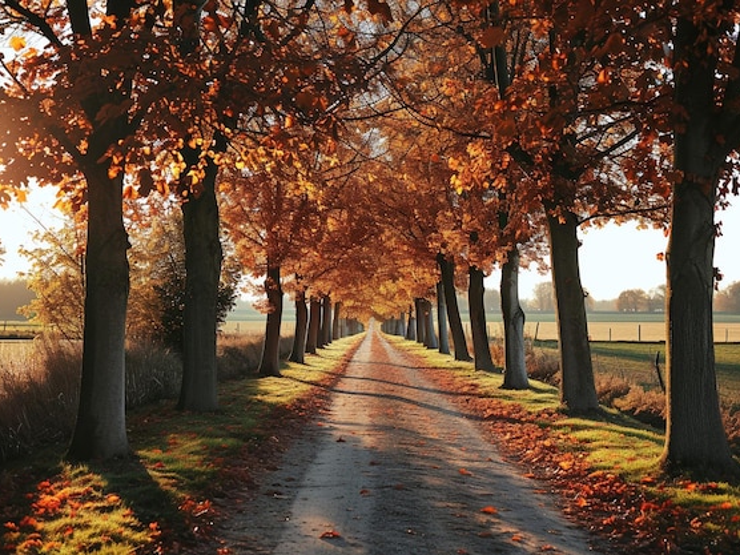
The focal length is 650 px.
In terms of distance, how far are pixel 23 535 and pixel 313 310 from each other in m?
34.9

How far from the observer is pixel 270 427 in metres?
13.4

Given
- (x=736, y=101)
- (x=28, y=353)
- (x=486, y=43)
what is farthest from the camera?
(x=28, y=353)

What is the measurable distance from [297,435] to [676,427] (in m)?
6.93

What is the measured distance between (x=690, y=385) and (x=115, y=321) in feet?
27.1

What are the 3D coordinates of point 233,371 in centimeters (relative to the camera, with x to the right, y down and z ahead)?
(-509, 353, 2440)

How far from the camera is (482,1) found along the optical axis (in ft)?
26.9

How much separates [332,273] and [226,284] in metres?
4.72

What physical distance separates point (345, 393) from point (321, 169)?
8.36m

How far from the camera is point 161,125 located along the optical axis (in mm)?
7727

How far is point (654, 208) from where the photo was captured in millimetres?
14877

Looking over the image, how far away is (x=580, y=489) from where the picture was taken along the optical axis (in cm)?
877

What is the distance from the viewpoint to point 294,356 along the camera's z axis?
32.1 metres

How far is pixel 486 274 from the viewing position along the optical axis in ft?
88.3

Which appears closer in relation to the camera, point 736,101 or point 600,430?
point 736,101

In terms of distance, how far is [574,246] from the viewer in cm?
1490

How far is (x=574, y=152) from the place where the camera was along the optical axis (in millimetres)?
12001

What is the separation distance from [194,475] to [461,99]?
40.1 ft

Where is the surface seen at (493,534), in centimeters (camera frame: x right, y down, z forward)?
(126, 264, 669)

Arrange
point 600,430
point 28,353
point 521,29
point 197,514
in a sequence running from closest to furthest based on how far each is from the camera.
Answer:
point 197,514, point 600,430, point 28,353, point 521,29

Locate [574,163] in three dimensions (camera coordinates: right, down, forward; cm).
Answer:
(379, -213, 1209)

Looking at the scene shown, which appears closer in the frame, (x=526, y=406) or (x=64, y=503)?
(x=64, y=503)

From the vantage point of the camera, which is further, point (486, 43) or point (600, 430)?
point (600, 430)
